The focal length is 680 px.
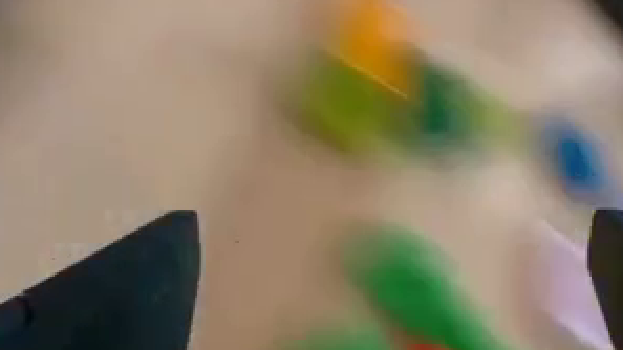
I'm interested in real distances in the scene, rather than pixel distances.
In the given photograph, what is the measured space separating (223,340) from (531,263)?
252 millimetres

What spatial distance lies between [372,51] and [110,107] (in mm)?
160

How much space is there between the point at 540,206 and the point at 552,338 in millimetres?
97

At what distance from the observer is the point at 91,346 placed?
72 mm

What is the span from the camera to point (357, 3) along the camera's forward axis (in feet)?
1.319

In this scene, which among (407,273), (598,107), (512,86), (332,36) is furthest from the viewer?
(598,107)

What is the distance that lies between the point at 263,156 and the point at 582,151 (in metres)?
0.331

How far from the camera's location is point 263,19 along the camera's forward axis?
376 millimetres

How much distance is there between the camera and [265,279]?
326 mm

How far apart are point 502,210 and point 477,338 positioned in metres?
0.132

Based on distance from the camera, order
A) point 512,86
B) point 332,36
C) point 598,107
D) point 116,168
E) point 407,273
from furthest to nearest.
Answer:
point 598,107 > point 512,86 > point 332,36 > point 407,273 > point 116,168

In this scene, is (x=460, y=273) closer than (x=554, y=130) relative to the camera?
Yes

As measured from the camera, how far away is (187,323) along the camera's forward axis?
10.4 centimetres

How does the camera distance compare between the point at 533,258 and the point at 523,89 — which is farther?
the point at 523,89

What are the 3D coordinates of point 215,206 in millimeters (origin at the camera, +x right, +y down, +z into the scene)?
(-44, 14, 321)

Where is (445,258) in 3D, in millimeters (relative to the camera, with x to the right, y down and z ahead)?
(82, 50, 412)

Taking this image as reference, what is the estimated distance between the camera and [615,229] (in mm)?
100

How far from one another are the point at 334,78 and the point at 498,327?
0.620 feet

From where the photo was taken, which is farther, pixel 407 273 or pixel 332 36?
pixel 332 36

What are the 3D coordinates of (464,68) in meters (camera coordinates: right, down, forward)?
(0.113, -0.079, 0.491)

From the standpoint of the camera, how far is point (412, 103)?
0.427 metres

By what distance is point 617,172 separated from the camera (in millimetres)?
597

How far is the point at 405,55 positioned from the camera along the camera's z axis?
17.34 inches
